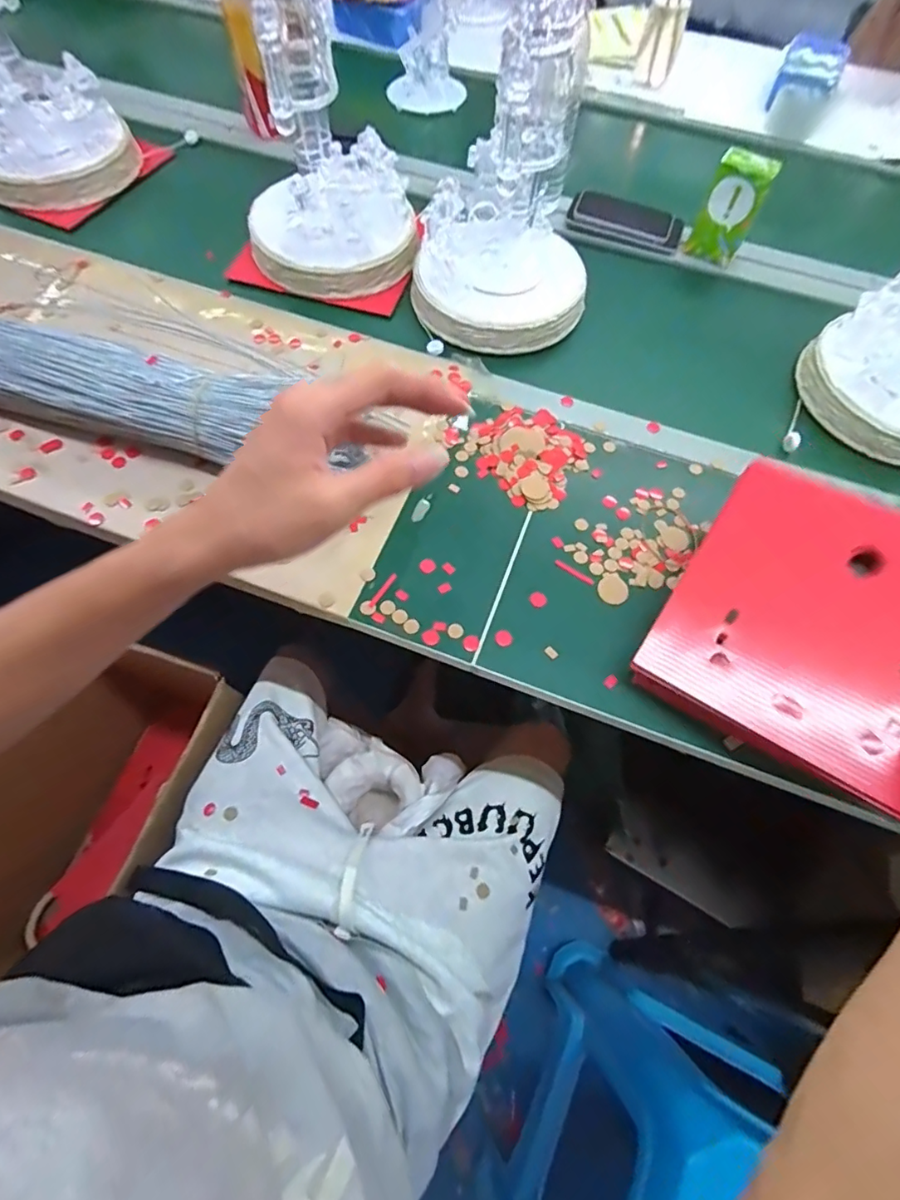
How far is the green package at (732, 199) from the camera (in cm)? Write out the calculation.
Endpoints: (756, 153), (708, 262)
Real size ≈ 15.1 cm
Apparent size = √((756 - 708)² + (262 - 153)²) = 119 px
Focal length ≈ 520 px
Depth = focal length · real size / apparent size = 520 · 15.1 / 119 = 66.0 cm
